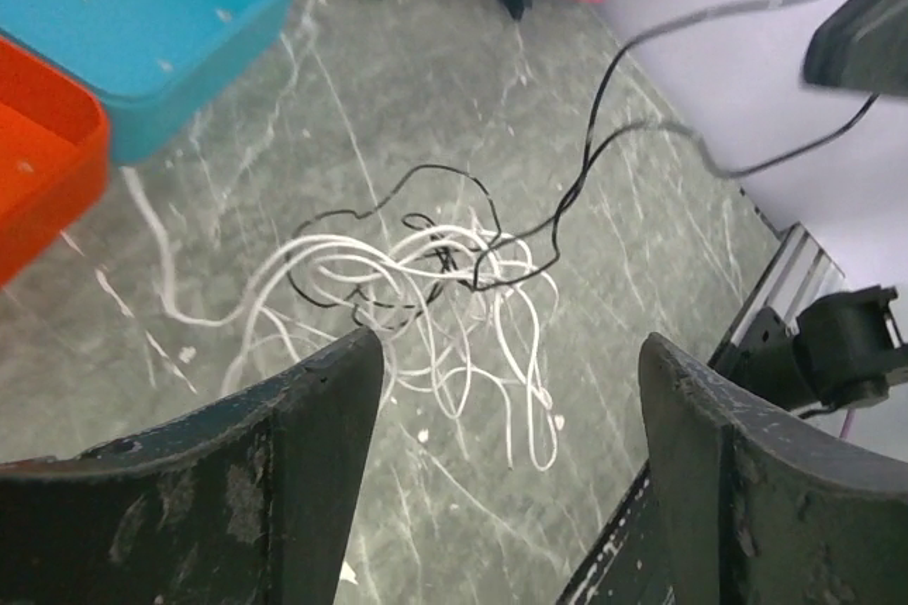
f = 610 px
Question: From the jaws, how far left or right is the orange tray located at (23, 123) in meters?
Answer: Best guess: 0.275 metres to the left.

Question: The orange tray located at (23, 123) — depth in meters?
Answer: It's about 0.328 metres away.

